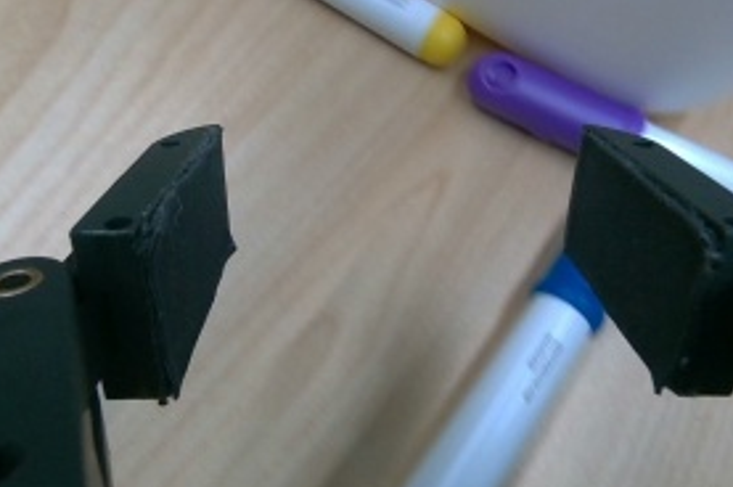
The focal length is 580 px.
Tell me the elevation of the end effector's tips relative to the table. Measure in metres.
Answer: 0.043 m
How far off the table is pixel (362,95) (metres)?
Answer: 0.000 m
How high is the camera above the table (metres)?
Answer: 0.137 m
